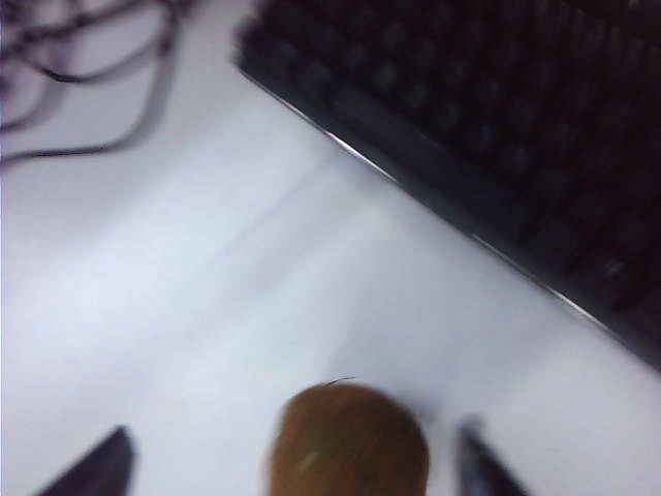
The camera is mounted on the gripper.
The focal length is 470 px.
From where the camera stands, is the surface at x=358, y=212 or the surface at x=41, y=32 closer? That's the surface at x=358, y=212.
How far apart are the surface at x=594, y=317 and the surface at x=41, y=32 in real space, point to point? ~40.3cm
Depth comparison between the surface at x=594, y=317 and the surface at x=230, y=149: which is farther? The surface at x=230, y=149, it's more distant.
how far is the surface at x=195, y=237 from the surface at x=358, y=212 in real life Roughly 10.1cm.
Compute the depth of the surface at x=195, y=237 in camera coordinates. Its depth is about 28.7cm.
